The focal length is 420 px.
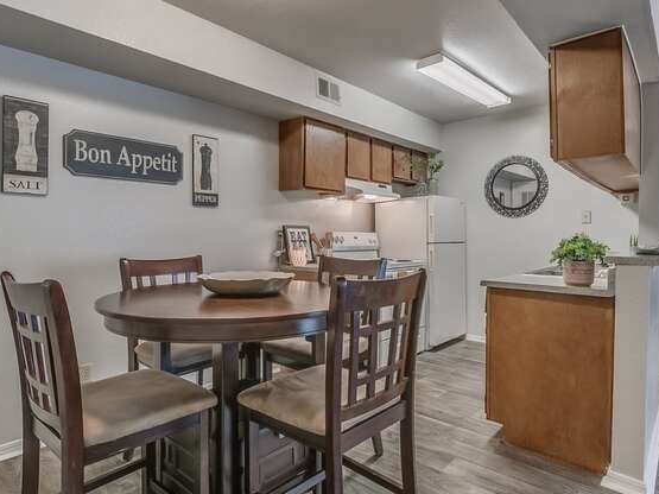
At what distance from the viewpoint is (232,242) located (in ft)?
10.4

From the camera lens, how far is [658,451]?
2092 millimetres

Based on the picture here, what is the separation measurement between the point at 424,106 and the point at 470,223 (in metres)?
1.31

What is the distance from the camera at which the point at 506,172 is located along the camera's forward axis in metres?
4.14

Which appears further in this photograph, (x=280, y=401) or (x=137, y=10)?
(x=137, y=10)

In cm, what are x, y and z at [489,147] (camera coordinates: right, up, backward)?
(163, 100, -421)

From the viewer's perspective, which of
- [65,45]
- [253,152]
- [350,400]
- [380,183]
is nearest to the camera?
[350,400]

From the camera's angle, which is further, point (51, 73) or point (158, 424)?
point (51, 73)

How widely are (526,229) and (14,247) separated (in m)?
3.95

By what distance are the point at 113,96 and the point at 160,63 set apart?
44cm

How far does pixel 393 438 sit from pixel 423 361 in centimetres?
142

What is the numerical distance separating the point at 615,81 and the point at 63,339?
226cm

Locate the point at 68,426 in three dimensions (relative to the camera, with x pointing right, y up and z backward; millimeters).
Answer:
(-709, -489, -1167)

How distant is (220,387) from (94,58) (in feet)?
6.25

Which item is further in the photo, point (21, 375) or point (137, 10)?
point (137, 10)

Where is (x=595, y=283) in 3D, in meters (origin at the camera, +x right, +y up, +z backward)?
(1.35, -0.18, -2.10)

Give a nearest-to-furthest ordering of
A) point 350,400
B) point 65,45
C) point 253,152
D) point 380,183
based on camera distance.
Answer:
point 350,400 < point 65,45 < point 253,152 < point 380,183

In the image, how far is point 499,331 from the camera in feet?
7.10

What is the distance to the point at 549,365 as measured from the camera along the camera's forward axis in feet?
6.54

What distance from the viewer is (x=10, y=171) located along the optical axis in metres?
2.18

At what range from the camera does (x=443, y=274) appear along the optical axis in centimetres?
402

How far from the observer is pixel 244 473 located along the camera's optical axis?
59.8 inches

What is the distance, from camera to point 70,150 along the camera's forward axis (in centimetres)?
238
